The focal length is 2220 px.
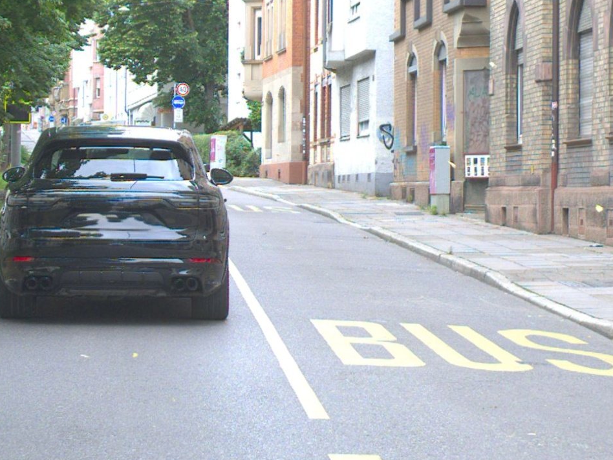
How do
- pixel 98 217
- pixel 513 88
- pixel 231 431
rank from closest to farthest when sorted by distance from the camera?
pixel 231 431 < pixel 98 217 < pixel 513 88

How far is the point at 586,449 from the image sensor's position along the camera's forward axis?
38.4 ft

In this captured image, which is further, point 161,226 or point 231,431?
point 161,226

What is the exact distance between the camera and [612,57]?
3427 cm

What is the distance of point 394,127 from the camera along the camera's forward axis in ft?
189

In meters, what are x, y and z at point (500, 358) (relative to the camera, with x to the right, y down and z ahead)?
(1.46, 0.96, 16.78)

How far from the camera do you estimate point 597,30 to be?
35.0 m

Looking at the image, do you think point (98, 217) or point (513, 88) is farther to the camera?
point (513, 88)

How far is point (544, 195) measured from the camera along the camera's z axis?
37359mm

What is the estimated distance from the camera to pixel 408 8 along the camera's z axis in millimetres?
57575

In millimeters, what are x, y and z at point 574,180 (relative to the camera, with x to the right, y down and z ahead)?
(4332, -788, 35980)

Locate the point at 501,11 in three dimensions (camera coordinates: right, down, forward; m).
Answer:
(3.89, -4.33, 44.21)

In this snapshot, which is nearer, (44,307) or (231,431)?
(231,431)

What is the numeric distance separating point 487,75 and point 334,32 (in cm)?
2890

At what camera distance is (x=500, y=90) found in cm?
4484

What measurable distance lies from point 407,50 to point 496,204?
1341 centimetres

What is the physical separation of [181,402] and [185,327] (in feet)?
16.6

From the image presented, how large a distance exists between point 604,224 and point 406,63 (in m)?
24.5

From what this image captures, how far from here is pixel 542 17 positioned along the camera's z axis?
37.8 metres

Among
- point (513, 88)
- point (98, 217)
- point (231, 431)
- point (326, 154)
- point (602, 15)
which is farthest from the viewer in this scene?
point (326, 154)

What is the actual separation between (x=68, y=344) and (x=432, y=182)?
34174 millimetres

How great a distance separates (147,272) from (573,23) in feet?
64.2

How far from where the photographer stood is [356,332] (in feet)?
59.7
